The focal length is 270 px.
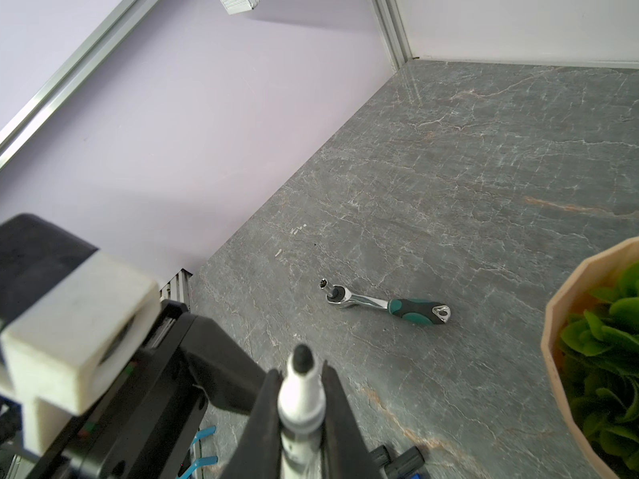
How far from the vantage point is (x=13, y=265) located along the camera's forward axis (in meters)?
0.065

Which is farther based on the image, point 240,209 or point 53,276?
point 240,209

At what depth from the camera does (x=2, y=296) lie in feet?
0.199

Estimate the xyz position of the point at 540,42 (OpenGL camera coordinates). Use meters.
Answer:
(0.322, 0.272, -0.412)

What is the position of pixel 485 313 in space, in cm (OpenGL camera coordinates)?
(16.3, -6.8, -28.4)

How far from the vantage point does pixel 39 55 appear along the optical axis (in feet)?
1.223

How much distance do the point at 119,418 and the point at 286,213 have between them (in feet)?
1.503

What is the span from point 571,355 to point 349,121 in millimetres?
550

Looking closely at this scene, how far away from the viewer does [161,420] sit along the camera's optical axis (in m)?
0.122

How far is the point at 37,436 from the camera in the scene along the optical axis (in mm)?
88

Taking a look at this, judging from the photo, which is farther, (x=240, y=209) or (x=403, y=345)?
(x=240, y=209)

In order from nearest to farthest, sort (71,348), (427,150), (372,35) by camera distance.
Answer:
(71,348) < (427,150) < (372,35)

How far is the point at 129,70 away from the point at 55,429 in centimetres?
52.9

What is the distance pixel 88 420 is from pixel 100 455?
0.016 meters

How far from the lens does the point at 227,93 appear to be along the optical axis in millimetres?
512

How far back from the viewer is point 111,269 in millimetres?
76

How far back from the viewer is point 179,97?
0.481m
